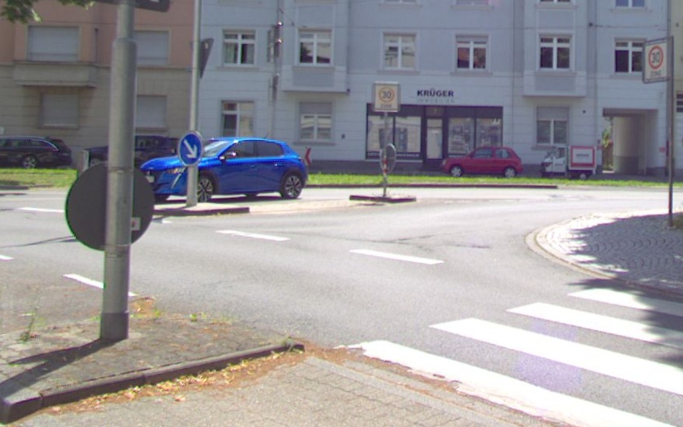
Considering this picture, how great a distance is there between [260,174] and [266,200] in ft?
1.95

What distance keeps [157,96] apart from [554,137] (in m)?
19.5

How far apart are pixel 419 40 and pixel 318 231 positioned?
28342mm

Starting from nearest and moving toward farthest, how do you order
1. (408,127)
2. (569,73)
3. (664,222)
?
1. (664,222)
2. (569,73)
3. (408,127)

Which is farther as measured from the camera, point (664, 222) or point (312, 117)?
point (312, 117)

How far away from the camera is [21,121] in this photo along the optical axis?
42.6 meters

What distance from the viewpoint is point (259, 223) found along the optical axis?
14195mm

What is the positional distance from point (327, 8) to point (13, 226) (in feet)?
90.9

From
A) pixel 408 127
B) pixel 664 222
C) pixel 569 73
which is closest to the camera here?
pixel 664 222

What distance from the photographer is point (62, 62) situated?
135ft

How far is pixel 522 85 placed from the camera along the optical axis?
38423 mm

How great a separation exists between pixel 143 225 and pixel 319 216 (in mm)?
3234

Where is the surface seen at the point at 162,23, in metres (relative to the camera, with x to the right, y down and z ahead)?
(-8.58, -9.02, 41.33)

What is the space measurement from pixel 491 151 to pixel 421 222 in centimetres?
2130

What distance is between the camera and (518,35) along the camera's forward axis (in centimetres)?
3909

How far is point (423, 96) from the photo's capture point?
39.9 metres

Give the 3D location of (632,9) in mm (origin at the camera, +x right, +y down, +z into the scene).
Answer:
(14207, -9597, 38218)

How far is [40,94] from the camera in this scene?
4242cm

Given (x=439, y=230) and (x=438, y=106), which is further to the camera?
(x=438, y=106)

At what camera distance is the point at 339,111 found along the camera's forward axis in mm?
40529

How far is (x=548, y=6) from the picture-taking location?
38.0 metres

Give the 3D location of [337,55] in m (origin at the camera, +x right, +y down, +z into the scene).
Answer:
(-0.17, -7.34, 39.46)

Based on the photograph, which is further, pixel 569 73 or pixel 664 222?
pixel 569 73
